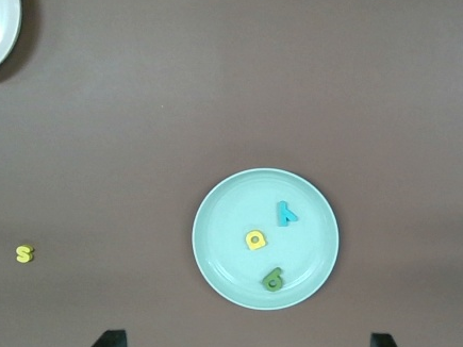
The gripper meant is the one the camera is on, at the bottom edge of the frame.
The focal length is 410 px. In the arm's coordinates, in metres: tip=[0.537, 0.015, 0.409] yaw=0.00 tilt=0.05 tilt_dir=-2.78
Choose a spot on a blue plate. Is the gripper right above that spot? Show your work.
Blue plate: at (275, 203)
Going straight down, the gripper lands at: (282, 196)
Offset right in the image ≈ -0.010 m
Offset up in the image ≈ -0.010 m
Image right, in the arm's axes = (cos(yaw), sin(yaw)) = (cos(0.00), sin(0.00)) = (1.000, 0.000)
Image up, in the arm's axes = (-sin(yaw), cos(yaw)) = (0.000, 1.000)
Move = offset right × image right + offset up × image up = -0.010 × (1.000, 0.000) + (-0.010) × (0.000, 1.000) = (-0.010, -0.010) m
Goal = tip + move = (0.537, 0.015) + (-0.010, -0.010) = (0.527, 0.005) m
Distance to move = √((-0.010)² + (-0.010)²) = 0.014 m
Lined up (within 0.02 m)? 0.014 < 0.02, so yes
